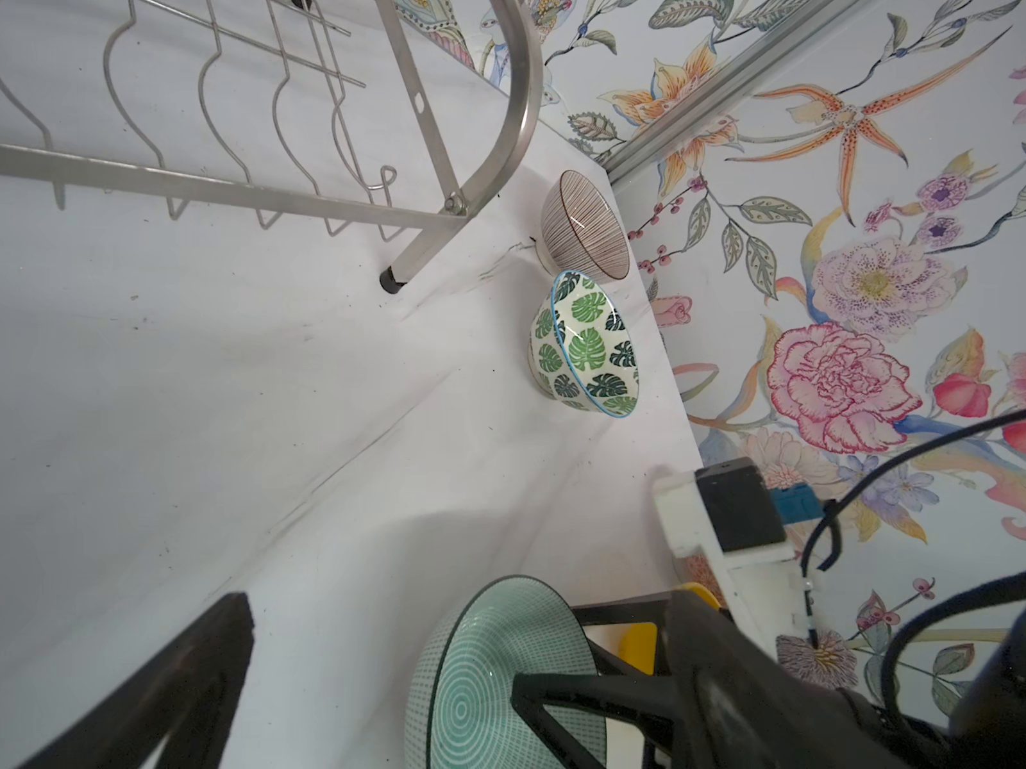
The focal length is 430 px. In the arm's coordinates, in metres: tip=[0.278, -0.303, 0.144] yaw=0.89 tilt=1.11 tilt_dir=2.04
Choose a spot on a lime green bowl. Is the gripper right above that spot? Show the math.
Lime green bowl: at (515, 631)
Spot straight below the gripper: (251, 624)
Error right in the image ≈ 0.133 m
Error up in the image ≈ -0.004 m
Image right, in the arm's axes = (cos(yaw), sin(yaw)) = (cos(0.89), sin(0.89)) = (0.629, 0.777)
Image up, in the arm's axes = (-sin(yaw), cos(yaw)) = (-0.777, 0.629)
Move = error right · image right + error up · image up = 0.133 · (0.629, 0.777) + (-0.004) · (-0.777, 0.629) = (0.087, 0.101) m
Target = tip + move = (0.278, -0.303) + (0.087, 0.101) = (0.365, -0.202) m
Distance to move = √(0.087² + 0.101²) = 0.133 m
Lined up (within 0.02 m)? 0.133 ≥ 0.02, so no
